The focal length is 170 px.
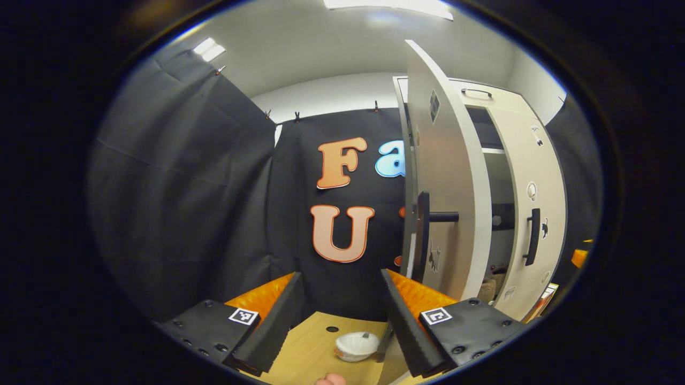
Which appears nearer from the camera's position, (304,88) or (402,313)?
(402,313)

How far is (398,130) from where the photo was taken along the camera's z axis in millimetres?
906

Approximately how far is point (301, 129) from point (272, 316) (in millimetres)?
1211

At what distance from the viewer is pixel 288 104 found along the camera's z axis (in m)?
1.381

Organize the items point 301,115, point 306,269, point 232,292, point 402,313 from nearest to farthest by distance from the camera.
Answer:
point 402,313, point 232,292, point 306,269, point 301,115

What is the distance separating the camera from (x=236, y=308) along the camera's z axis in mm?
66

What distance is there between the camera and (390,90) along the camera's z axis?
1.316 m

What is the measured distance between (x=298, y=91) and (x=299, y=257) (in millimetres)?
1748

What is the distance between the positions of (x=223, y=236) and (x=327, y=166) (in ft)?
2.231

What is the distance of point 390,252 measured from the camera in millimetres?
767

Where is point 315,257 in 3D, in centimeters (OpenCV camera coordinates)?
(-14.3, 38.5, 86.5)

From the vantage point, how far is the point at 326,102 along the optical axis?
1.290 m

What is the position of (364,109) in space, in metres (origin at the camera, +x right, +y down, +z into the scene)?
(0.150, -0.654, 1.013)

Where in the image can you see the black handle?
[423,236]

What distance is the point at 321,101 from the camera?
131.2cm

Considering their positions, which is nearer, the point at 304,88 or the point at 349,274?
the point at 349,274

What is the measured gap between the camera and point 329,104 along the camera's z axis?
1.275 metres

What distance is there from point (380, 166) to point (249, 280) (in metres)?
0.967
